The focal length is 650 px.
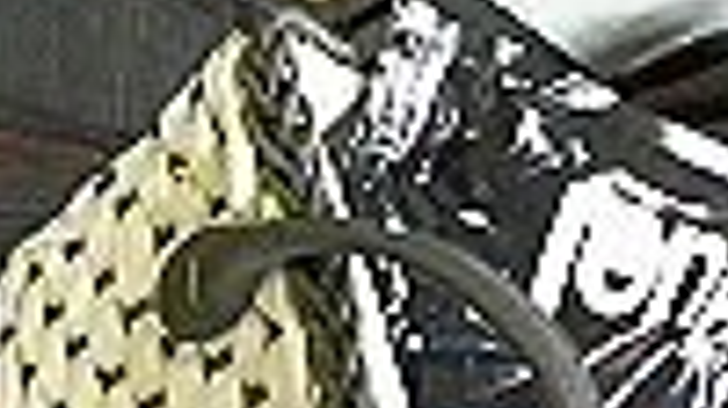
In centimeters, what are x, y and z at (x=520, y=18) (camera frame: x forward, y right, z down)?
(177.8, 42.8, -50.4)

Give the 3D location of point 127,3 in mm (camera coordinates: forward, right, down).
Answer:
(1092, -360, -307)

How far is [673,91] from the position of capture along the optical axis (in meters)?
1.540

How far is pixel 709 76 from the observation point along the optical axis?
1.481 meters

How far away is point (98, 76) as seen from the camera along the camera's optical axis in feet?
3.379

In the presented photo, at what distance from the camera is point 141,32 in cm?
109.9

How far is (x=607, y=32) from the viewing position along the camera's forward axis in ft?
5.949

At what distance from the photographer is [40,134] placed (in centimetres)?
95.2

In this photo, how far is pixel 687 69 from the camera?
5.113ft

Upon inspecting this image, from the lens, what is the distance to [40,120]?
95.6cm
